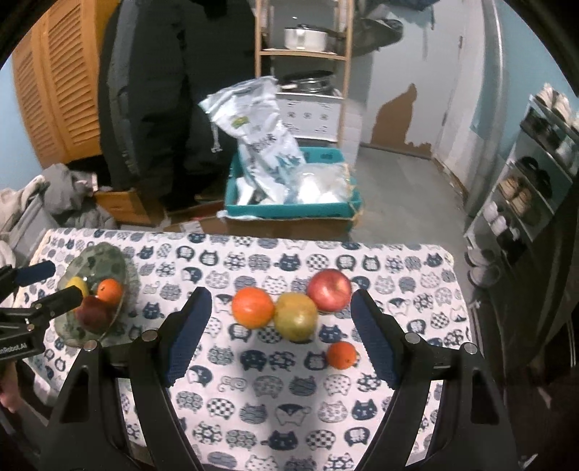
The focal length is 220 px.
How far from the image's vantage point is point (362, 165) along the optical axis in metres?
1.35

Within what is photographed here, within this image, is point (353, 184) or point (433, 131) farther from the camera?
point (433, 131)

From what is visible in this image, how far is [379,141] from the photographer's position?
148.2 cm

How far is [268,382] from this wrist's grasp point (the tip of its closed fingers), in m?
0.24

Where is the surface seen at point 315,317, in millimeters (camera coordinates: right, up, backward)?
(51, -117, -299)

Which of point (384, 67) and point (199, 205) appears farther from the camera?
point (384, 67)

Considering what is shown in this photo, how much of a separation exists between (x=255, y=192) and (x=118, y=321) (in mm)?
479

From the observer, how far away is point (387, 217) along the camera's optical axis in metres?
1.04

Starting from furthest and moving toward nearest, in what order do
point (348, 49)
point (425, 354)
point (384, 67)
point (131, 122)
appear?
point (384, 67) > point (348, 49) > point (131, 122) > point (425, 354)

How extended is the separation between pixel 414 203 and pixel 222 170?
1.06m

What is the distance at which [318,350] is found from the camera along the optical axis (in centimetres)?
31.6

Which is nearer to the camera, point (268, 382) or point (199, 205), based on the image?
point (268, 382)

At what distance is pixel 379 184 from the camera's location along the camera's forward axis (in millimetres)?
1220

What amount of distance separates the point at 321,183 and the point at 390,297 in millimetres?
337

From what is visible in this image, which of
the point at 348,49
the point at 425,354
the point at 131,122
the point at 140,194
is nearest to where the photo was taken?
the point at 425,354

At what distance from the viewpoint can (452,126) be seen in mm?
1160

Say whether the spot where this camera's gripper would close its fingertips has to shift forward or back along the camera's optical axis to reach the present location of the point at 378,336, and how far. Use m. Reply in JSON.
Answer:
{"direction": "back", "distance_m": 0.052}

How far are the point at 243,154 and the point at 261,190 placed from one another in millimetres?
118

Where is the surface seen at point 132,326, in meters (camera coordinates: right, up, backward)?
(-0.261, -0.162, -0.308)

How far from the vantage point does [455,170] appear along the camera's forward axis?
1.25m

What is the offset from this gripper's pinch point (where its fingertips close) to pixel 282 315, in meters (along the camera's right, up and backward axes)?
(0.002, -0.077, -0.173)

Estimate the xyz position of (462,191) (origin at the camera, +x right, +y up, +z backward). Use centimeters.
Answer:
(132.0, 31.3, -119.7)

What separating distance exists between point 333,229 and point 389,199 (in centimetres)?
71.5

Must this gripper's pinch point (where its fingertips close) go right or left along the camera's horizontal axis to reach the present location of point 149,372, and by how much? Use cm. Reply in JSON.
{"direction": "left", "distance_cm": 4.4}

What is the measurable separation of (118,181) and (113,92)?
12.64 inches

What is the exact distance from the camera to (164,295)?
34.5 centimetres

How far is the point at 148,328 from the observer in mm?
304
